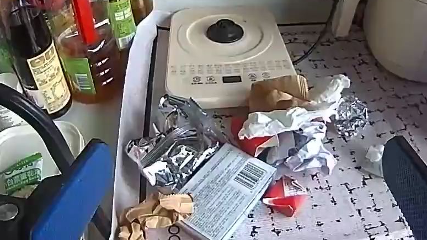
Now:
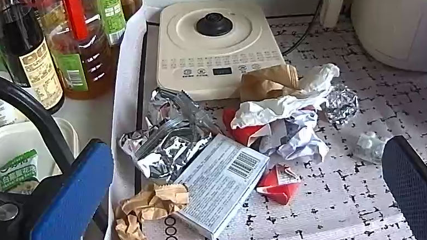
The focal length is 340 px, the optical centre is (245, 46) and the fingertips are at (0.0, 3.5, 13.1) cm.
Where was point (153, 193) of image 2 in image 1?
[158, 202]
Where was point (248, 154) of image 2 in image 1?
[255, 165]
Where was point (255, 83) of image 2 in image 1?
[264, 93]
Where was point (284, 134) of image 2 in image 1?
[292, 146]
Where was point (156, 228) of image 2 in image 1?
[160, 237]
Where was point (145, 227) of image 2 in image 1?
[148, 234]
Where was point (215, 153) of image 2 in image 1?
[222, 162]
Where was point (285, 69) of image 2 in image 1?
[295, 79]
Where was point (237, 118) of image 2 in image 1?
[245, 128]
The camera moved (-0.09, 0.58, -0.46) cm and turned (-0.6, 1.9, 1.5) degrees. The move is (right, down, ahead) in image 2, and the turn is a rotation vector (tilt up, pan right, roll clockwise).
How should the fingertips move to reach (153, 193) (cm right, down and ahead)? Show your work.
In image 1: (158, 202)
Lens distortion: too large to triangulate
Depth: about 27.7 cm
Right of the camera: about -8.2 cm
Down from the camera: about 13.2 cm
From the fingertips = (right, down, depth) - fingertips = (-8.2, 13.2, 27.7) - (0.0, 3.5, 13.1) = (-8.2, 9.7, 14.6) cm
Between the fingers? no
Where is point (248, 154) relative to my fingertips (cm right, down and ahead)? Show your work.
In image 1: (255, 165)
Lens distortion: small
Corrected for the turn = (255, 165) rotated by (0.6, -1.9, -1.5) degrees = (247, 161)
Parallax in y = 161 - 154 = 7 px, too small to triangulate
Depth: about 33.7 cm
Right of the camera: about 0.3 cm
Down from the camera: about 11.1 cm
From the fingertips = (right, down, depth) - fingertips = (0.3, 11.1, 33.7) - (0.0, 3.5, 13.1) = (0.3, 7.6, 20.6) cm
Between the fingers? no
